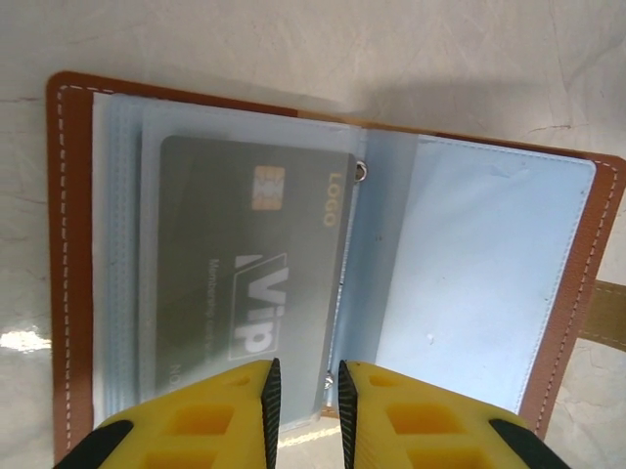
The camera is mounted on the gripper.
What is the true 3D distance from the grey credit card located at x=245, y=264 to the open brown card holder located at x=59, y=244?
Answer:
0.043 m
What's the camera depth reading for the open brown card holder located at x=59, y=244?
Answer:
0.087 m
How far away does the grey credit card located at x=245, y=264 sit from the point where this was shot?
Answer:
0.099 m
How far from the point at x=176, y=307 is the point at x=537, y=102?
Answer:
0.152 m
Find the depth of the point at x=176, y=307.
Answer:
0.094 m
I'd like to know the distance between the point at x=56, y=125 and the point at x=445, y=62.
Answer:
0.114 m
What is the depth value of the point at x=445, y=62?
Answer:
0.126 m
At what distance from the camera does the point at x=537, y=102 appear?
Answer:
0.150 m
